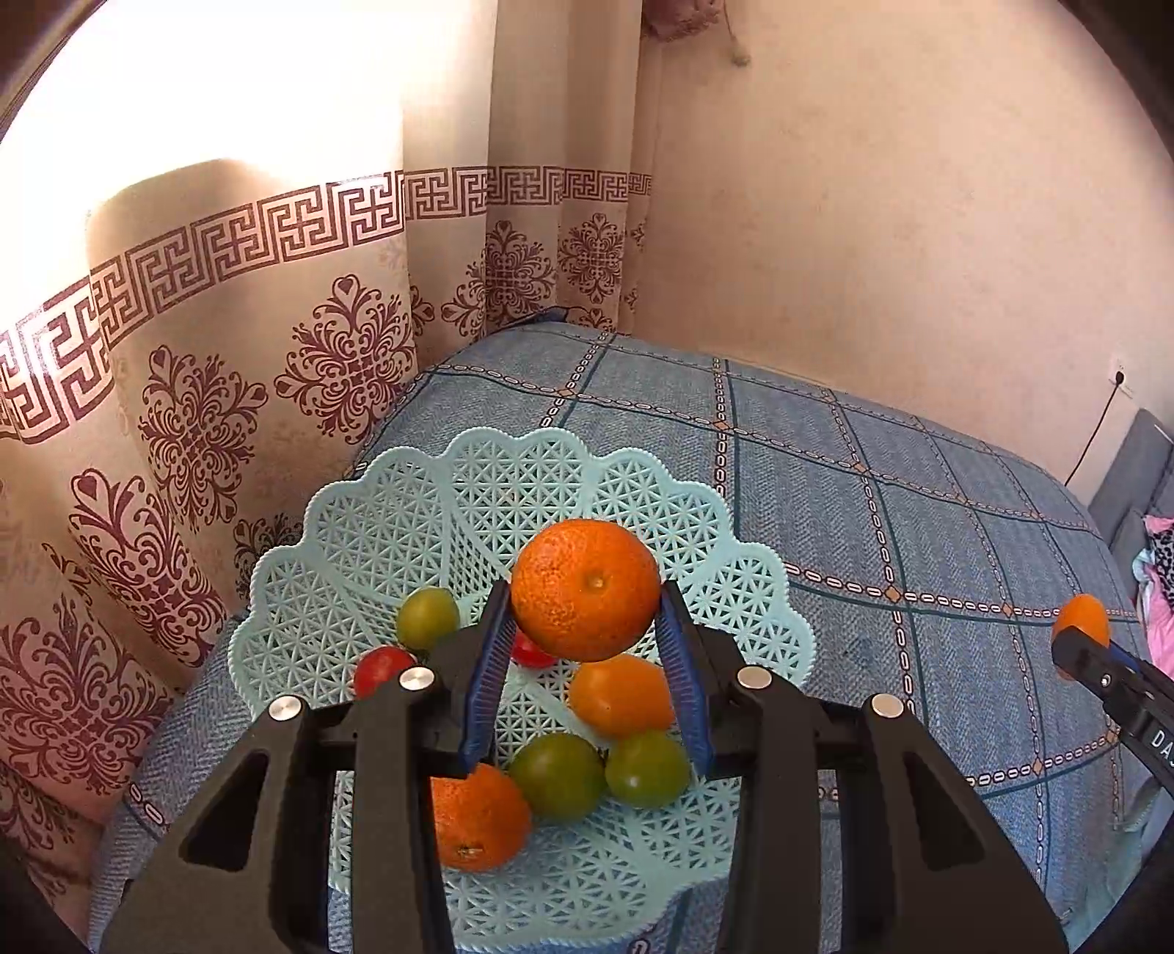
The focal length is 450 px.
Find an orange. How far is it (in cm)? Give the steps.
Position in the image: (585, 588)
Edge pixels: (511, 590), (659, 590)
Apparent size = 659 - 511 = 148 px
True size: about 3.6 cm
Distance from the camera = focal length * true size / apparent size = 450 * 3.6 / 148 = 10.9 cm
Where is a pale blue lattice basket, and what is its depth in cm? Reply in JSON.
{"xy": [450, 518], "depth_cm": 21.8}
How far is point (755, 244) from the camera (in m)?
0.875
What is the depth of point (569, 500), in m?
0.230
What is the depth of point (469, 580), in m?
0.218
